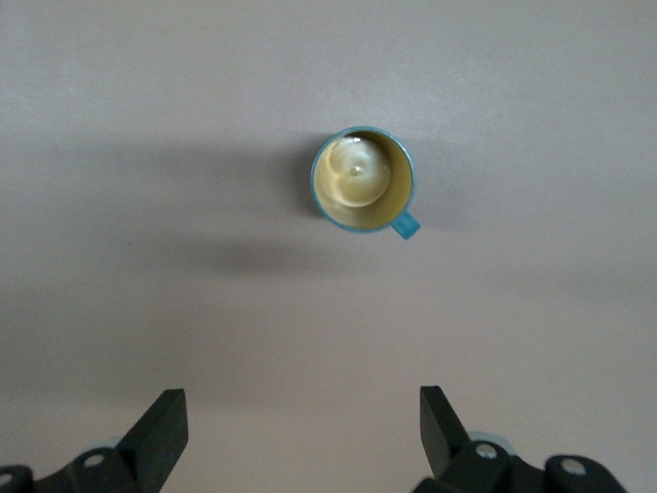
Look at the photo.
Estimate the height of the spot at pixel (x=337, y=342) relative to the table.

Its height is 0.0 cm.

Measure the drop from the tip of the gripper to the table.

I'd estimate 26.4 cm.

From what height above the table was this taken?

The camera is at 40.6 cm.

